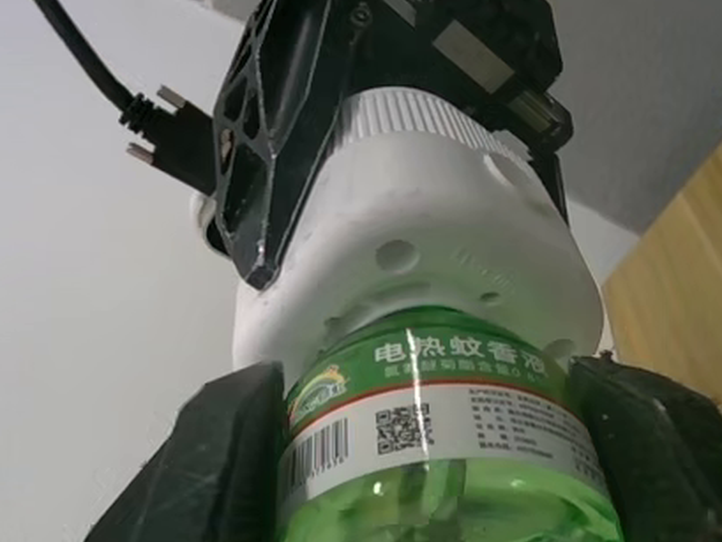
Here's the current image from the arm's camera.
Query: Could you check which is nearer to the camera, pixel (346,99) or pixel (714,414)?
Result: Pixel (714,414)
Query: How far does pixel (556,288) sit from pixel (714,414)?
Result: 4cm
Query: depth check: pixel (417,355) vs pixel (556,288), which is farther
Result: Pixel (556,288)
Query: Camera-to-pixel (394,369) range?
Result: 8cm
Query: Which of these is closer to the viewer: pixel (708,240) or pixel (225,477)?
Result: Pixel (225,477)
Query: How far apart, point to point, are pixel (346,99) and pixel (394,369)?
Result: 6cm
